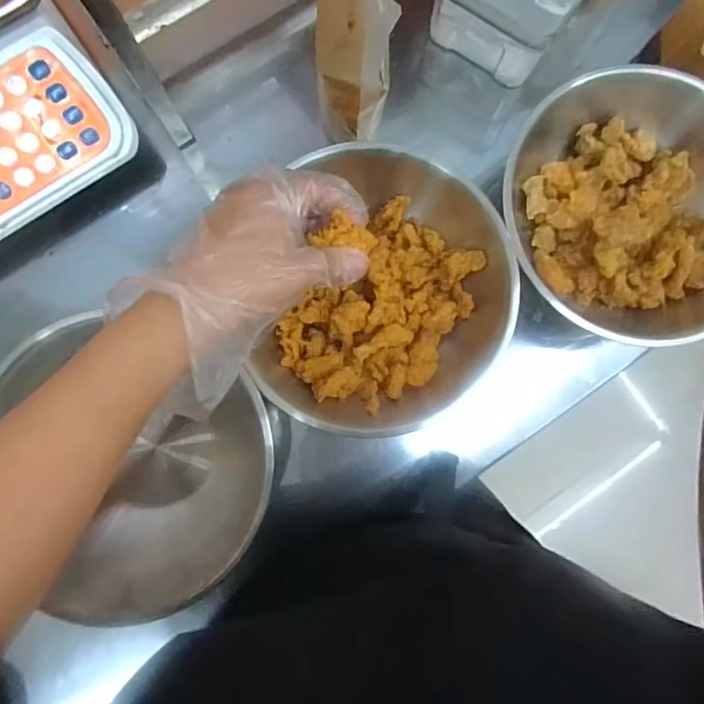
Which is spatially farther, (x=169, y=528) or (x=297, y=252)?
(x=169, y=528)

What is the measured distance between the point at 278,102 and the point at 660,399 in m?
0.60

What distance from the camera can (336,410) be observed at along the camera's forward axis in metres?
0.41

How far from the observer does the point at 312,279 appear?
1.057 ft

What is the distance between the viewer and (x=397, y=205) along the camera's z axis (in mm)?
410

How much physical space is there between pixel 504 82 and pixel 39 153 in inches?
14.86

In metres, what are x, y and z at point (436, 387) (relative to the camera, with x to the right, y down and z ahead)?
(0.062, 0.024, 0.410)

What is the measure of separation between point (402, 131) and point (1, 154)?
14.72 inches

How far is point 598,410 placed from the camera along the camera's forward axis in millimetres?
626

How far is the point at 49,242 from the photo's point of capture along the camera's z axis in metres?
0.56

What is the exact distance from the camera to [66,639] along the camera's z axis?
403 mm

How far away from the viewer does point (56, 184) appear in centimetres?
40.7

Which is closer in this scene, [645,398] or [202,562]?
[202,562]

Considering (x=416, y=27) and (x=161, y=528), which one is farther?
(x=416, y=27)

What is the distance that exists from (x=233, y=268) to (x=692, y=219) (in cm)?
35.5

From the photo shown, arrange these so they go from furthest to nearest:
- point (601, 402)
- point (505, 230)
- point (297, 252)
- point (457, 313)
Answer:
point (601, 402), point (457, 313), point (505, 230), point (297, 252)

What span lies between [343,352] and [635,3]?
0.50m

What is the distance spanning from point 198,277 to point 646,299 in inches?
12.84

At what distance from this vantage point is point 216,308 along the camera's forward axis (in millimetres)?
280

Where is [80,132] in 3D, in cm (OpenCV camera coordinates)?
(-20.2, -16.4, 39.5)

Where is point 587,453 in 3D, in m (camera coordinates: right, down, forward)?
(0.267, 0.113, 0.638)

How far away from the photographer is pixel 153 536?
0.37 meters

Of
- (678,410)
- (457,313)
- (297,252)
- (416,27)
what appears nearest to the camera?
(297,252)
